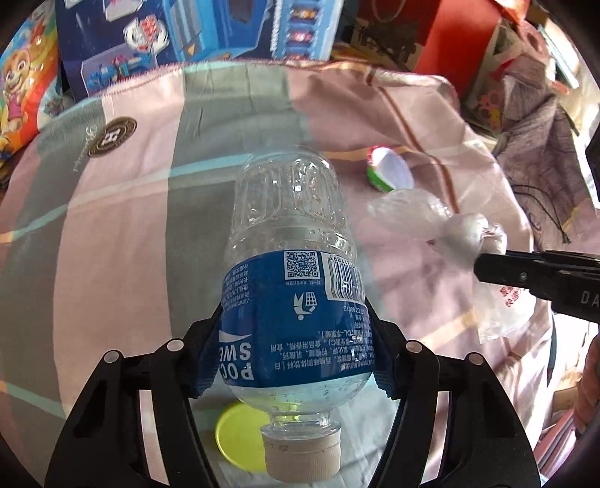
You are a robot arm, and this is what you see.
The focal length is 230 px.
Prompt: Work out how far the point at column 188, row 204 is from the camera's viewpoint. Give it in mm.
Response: Roughly 181 millimeters

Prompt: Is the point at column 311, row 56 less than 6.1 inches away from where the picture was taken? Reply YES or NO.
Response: NO

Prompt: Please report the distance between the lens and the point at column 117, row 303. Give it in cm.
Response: Roughly 13.4 centimeters

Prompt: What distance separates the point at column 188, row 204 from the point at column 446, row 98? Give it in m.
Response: Roughly 0.458 meters

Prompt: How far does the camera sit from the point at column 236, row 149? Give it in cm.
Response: Roughly 21.7 centimeters

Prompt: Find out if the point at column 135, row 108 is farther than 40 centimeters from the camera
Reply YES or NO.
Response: NO

